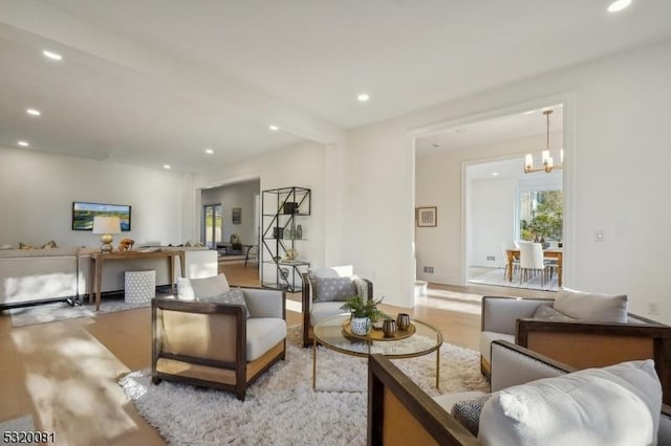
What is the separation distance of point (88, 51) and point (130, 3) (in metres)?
0.60

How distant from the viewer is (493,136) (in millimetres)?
5770

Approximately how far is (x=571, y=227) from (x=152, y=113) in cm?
574

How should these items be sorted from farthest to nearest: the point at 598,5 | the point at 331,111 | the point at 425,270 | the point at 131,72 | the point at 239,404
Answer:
the point at 425,270
the point at 331,111
the point at 131,72
the point at 598,5
the point at 239,404

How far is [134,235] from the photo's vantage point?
8.61m

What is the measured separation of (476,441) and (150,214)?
989 cm

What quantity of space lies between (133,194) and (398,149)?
7.49 meters

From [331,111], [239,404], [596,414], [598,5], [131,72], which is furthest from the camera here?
[331,111]

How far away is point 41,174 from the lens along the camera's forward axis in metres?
7.16

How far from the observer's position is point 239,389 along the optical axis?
2.07m

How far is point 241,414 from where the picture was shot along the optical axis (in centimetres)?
193

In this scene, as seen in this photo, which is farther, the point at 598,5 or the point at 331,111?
the point at 331,111

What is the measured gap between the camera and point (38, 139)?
620 centimetres

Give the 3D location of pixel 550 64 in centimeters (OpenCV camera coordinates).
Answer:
(228, -168, 330)

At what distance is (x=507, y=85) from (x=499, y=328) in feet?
9.59

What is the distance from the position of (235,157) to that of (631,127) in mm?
7101

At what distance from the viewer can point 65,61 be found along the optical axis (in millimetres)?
3207

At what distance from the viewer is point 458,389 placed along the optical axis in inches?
87.7

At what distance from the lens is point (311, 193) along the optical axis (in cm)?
607

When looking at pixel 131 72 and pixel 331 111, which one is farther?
pixel 331 111

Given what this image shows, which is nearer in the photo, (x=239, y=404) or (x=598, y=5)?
(x=239, y=404)

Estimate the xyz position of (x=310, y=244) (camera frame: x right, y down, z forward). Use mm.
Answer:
(-482, 420, 6117)

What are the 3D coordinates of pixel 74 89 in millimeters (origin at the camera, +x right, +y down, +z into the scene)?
(-3240, -1662, 3889)
